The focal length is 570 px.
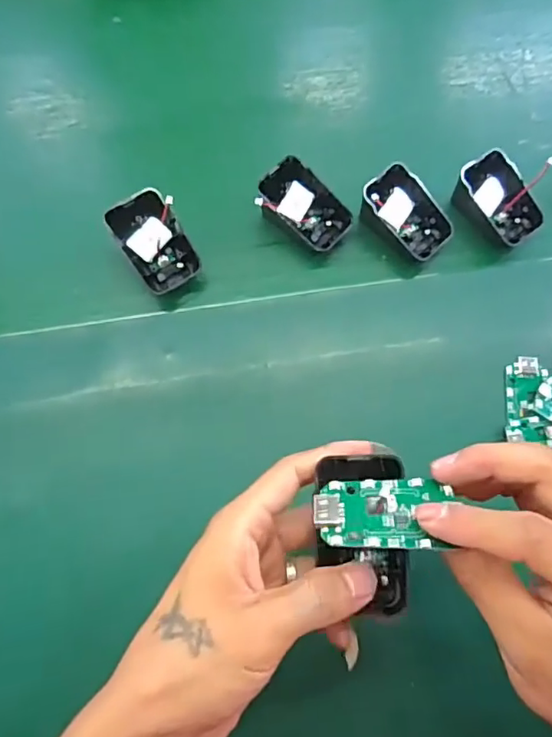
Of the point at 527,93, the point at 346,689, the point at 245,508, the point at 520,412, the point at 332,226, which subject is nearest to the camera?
the point at 245,508

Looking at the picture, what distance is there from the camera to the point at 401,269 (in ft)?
1.405

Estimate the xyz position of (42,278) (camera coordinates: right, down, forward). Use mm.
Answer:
(-173, -68, 428)

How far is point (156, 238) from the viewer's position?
1.326 feet

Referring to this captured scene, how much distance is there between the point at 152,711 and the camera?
22.7 centimetres

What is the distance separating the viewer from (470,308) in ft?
1.322

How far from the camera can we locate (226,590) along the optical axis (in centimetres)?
24.5

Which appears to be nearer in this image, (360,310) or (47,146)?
(360,310)

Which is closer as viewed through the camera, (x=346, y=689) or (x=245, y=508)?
(x=245, y=508)

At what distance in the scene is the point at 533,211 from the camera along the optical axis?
1.355 feet

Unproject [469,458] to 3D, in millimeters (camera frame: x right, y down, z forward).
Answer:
(86, 39, 249)

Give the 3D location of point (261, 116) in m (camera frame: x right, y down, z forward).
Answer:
(-0.015, -0.274, 0.595)

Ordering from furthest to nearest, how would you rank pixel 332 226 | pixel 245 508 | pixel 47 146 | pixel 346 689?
pixel 47 146
pixel 332 226
pixel 346 689
pixel 245 508

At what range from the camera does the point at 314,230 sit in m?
0.414

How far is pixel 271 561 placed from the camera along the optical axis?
0.287 metres

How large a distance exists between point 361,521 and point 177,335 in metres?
0.196

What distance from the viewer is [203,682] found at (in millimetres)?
227

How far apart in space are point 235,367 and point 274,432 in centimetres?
5.1

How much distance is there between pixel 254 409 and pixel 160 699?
0.188 metres

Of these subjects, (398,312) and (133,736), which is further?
(398,312)

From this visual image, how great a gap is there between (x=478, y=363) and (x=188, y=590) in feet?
0.805

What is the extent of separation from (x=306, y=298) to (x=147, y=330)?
0.111m
